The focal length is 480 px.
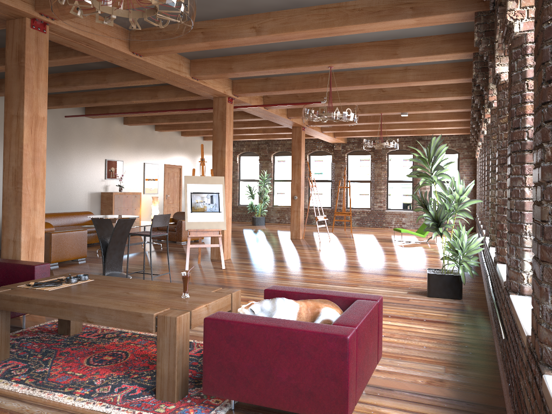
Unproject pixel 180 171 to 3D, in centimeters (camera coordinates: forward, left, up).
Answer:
(1623, 325, 45)

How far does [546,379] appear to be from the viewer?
1.69m

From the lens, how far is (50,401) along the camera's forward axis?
2987 mm

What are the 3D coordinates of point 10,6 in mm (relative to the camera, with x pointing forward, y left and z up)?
(4620, 2569, 1729)

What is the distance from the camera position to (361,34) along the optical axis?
20.5 ft

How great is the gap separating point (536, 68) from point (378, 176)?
15269 millimetres

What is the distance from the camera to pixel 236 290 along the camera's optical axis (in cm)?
373

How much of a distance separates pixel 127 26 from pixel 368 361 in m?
2.65

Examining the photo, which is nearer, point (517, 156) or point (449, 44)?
point (517, 156)

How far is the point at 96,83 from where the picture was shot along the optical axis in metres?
8.29

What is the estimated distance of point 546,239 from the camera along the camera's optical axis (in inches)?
72.1

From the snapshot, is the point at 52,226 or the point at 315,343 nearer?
the point at 315,343

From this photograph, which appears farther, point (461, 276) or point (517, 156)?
point (461, 276)

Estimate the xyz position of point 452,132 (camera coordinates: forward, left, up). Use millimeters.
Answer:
(14389, -5319, 1585)

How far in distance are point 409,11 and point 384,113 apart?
606 cm

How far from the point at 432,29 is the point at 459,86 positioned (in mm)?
3190

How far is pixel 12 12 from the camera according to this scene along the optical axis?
479 centimetres

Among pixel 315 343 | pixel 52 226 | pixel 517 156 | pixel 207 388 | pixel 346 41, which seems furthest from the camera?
pixel 52 226

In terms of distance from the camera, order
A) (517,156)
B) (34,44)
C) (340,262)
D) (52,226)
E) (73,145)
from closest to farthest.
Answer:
(517,156), (34,44), (52,226), (340,262), (73,145)

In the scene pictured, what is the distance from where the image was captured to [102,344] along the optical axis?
158 inches

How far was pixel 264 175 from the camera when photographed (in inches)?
737

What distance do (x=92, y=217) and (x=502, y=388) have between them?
546 cm

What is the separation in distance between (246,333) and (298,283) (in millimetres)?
4265
